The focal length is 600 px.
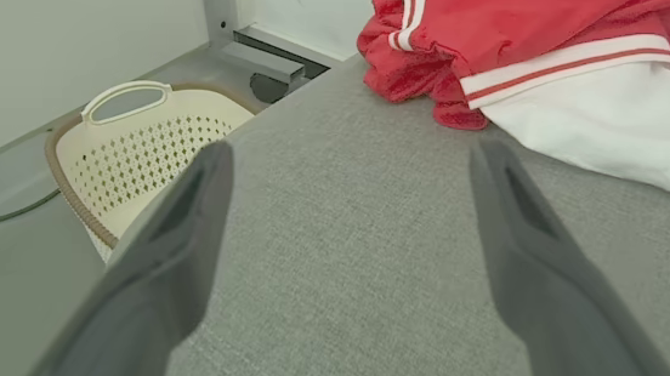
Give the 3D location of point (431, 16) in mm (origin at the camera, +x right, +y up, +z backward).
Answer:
(59, 105, -350)

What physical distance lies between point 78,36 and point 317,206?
26.22 inches

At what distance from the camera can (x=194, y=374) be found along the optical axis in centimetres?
24.8

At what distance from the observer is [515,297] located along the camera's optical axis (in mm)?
87

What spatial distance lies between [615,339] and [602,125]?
25.9 cm

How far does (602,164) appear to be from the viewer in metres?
0.287

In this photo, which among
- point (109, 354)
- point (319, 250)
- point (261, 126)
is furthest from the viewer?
point (261, 126)

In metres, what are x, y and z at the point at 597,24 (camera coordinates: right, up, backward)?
(0.156, 0.096, -0.336)

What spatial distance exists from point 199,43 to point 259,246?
2.651ft

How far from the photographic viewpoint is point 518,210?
0.293 ft

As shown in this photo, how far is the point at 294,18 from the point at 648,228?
85.6 cm

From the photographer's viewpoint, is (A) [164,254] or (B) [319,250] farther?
(B) [319,250]

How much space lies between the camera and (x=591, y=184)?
0.963 ft

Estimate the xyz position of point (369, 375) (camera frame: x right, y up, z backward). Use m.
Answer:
(0.014, -0.074, -0.238)

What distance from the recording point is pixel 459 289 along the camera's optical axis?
25.9cm

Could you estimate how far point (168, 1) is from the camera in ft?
3.038

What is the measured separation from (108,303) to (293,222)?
0.226m

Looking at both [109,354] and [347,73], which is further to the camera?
[347,73]

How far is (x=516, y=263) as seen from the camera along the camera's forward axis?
8.5cm

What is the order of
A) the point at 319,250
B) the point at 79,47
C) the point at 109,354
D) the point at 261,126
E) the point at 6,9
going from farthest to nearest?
the point at 79,47 → the point at 6,9 → the point at 261,126 → the point at 319,250 → the point at 109,354

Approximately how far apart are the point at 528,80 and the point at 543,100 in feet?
0.051

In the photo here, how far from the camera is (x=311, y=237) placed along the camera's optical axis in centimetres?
29.0

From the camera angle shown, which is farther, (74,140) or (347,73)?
(74,140)
